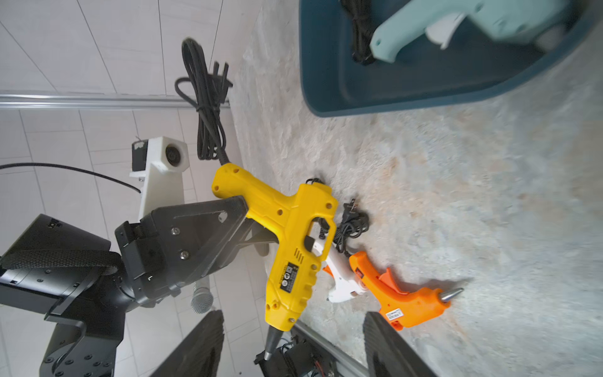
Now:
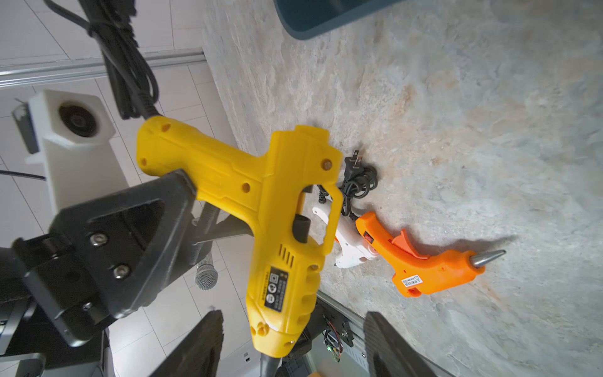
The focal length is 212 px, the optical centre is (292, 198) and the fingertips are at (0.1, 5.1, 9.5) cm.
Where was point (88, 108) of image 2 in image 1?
[179, 149]
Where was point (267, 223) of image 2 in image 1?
[289, 235]
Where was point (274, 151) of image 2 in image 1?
[301, 194]
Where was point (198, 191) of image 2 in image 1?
[249, 210]
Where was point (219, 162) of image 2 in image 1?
[265, 195]
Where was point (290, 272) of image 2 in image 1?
[300, 266]
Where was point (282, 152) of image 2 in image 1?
[305, 195]
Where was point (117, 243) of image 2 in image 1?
[185, 235]
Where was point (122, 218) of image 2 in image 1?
[193, 220]
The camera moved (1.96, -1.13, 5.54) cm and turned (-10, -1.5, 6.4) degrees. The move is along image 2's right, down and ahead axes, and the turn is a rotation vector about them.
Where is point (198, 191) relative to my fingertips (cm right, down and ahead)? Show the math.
Match in image 1: (249, 210)
Lens distortion: small
Without the rotation = (249, 210) rotated by (10, 1.5, -6.4) degrees = (254, 177)
Disparity in x = 254 - 198 = 56 px
Pixels from centre = 254 - 292 = -38 px
Depth = (focal length * move right - pixels from centre * move ahead) / disparity = (212 * 1.96 - (-38) * 5.54) / 56 = (415.52 - (-210.52)) / 56 = 626.04 / 56 = 11.2 cm
Right of the camera = (x - centre x) * depth / focal length = (198 - 292) * 11.2 / 212 = -5.0 cm
Down from the camera = (y - centre y) * depth / focal length = (191 - 198) * 11.2 / 212 = -0.4 cm
Offset = (right, down, depth) - fingertips = (-5.0, -0.4, 11.2) - (0.1, 5.1, 9.5) = (-5.1, -5.5, 1.7) cm
Between the fingers? no
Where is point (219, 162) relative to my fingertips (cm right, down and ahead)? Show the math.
Match in image 1: (265, 195)
Lens distortion: small
Without the rotation = (265, 195) rotated by (10, 1.5, -6.4) degrees = (268, 160)
Disparity in x = 268 - 219 = 49 px
Pixels from centre = 268 - 292 = -24 px
Depth = (focal length * move right - pixels from centre * move ahead) / disparity = (212 * 1.96 - (-24) * 5.54) / 49 = (415.52 - (-132.96)) / 49 = 548.48 / 49 = 11.2 cm
Right of the camera = (x - centre x) * depth / focal length = (219 - 292) * 11.2 / 212 = -3.9 cm
Down from the camera = (y - centre y) * depth / focal length = (162 - 198) * 11.2 / 212 = -1.9 cm
Offset = (right, down, depth) - fingertips = (-3.9, -1.9, 11.2) - (0.1, 5.1, 9.5) = (-4.0, -7.0, 1.7) cm
Between the fingers? no
